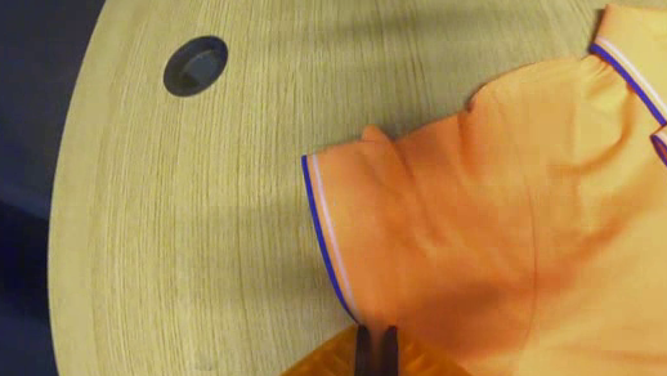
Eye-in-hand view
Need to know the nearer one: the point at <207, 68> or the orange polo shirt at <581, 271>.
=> orange polo shirt at <581, 271>
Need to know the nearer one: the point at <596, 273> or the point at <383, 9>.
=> point at <596, 273>
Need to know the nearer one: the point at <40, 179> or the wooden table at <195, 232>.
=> wooden table at <195, 232>
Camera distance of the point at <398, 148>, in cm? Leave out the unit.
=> 21.8
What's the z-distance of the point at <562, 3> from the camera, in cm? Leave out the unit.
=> 21.9
